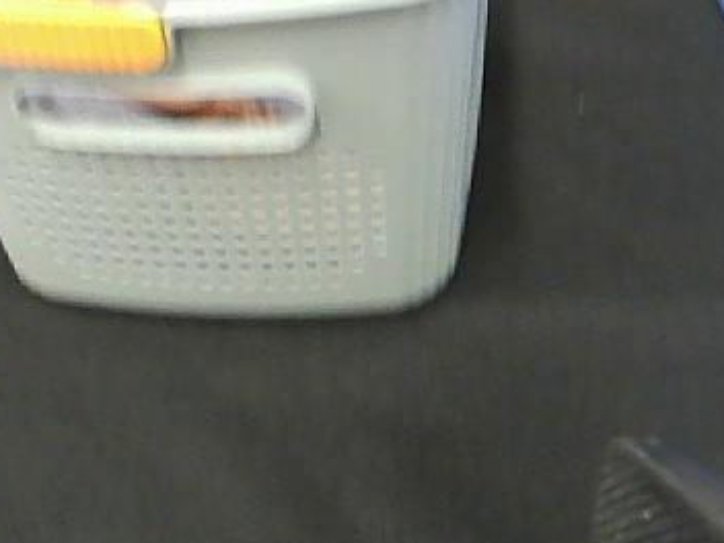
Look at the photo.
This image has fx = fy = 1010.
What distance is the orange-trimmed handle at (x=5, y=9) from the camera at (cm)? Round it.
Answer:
35 centimeters or so.
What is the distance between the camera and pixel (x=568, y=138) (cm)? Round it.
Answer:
Roughly 57 centimeters.
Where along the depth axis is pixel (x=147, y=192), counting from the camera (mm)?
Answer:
About 426 millimeters from the camera.
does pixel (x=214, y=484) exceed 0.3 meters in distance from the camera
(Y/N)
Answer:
Y
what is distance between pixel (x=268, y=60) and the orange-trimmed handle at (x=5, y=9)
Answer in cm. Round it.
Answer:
About 10 centimeters.
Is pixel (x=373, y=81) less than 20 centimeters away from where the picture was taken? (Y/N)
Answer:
N
